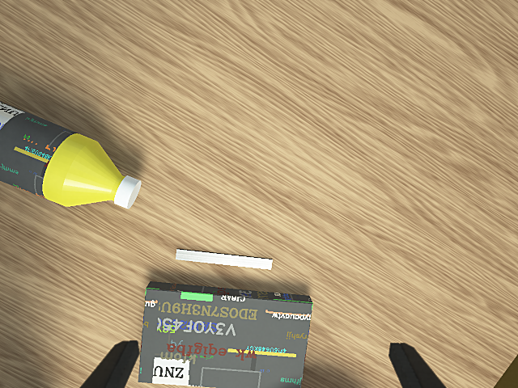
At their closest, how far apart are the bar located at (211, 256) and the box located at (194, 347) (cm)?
About 2.7 cm
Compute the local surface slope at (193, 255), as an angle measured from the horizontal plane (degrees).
About 2 deg
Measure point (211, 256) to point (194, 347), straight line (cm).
About 9.8 cm
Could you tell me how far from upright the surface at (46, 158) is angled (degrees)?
About 76 deg
